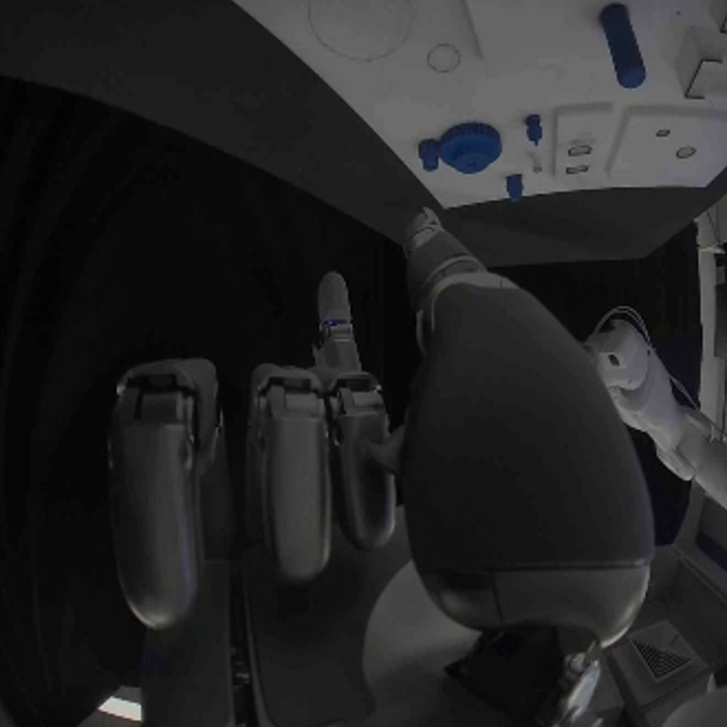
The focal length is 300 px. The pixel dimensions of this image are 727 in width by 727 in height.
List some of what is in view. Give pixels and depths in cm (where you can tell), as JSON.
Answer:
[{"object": "peg", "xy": [624, 42]}, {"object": "knob", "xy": [463, 148], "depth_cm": 22.9}]

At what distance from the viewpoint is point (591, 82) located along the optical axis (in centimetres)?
13.5

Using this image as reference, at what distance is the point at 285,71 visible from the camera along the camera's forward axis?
0.555 ft

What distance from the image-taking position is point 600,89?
0.451 ft

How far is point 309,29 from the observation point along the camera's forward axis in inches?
5.26

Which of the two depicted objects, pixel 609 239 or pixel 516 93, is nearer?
pixel 516 93

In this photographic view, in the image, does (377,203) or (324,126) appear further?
(377,203)

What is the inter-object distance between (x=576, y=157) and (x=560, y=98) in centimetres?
8.3

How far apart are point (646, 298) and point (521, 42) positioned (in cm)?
155.6

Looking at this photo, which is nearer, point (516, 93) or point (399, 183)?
point (516, 93)

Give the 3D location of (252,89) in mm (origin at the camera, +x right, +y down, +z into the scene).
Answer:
(-92, -169, 184)

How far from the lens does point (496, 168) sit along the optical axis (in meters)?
0.282

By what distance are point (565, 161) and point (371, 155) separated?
0.207 m

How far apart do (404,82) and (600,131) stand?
0.178 metres

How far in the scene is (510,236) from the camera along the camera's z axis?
51.6 cm

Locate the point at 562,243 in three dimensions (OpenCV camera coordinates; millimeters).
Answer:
(423, -202, 518)

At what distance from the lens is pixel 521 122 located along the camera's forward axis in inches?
7.91

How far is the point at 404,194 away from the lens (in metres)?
0.372
